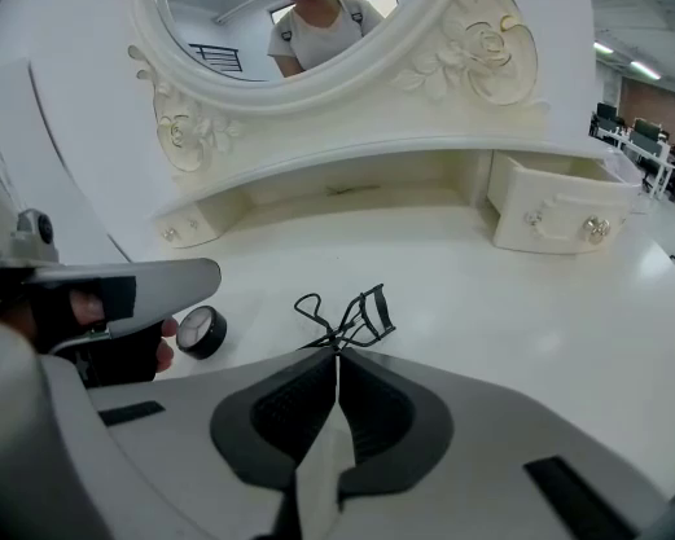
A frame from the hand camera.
Q1. How distant is the small round black case at 202,332 from the eyelash curler at 341,329?
A1. 121 millimetres.

Q2. Checking: how far is the eyelash curler at 341,329 from my camera right now?
A2. 145 millimetres.

Q3. Find the distance between the point at 299,202 and the point at 489,332.
A3. 307 millimetres.

